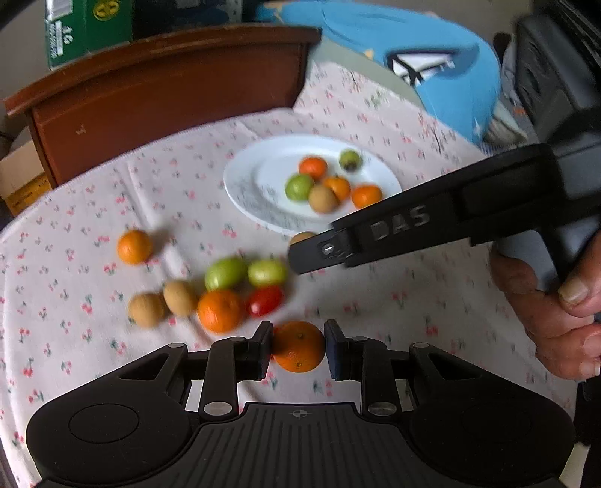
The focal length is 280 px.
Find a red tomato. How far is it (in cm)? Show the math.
Pixel: (265, 300)
Endpoints: (248, 304), (283, 297)
Apparent size = √((283 - 248)² + (304 - 297)²) = 36 px
True size ≈ 2.7 cm
Distance = focal length × true size / apparent size = 280 × 2.7 / 36 = 21.0 cm
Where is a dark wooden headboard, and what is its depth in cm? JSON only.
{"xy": [162, 89], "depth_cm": 30.2}
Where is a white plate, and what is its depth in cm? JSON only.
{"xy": [247, 180], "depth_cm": 30.1}
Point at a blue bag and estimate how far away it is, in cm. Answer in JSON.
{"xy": [431, 67], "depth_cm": 27.0}
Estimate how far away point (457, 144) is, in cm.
30.3
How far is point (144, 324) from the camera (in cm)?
17.8
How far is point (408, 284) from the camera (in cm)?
23.7
